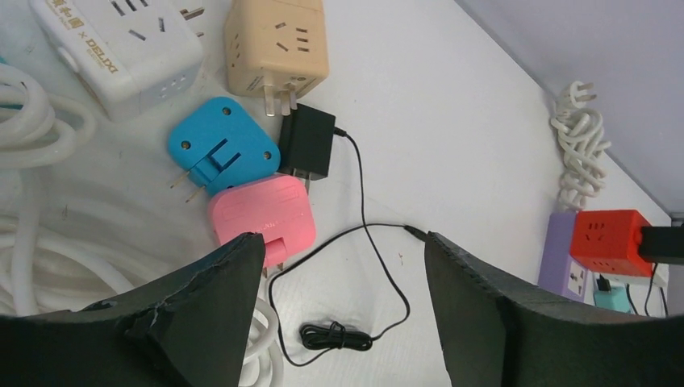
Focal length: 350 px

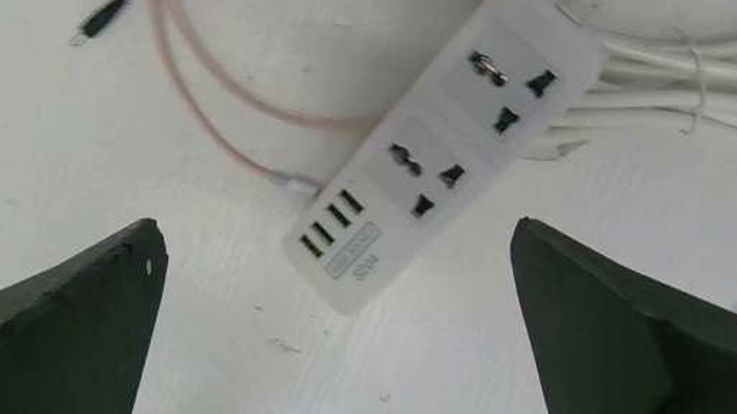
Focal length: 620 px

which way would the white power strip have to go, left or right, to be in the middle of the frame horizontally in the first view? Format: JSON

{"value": "right"}

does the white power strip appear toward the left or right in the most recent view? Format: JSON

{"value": "right"}

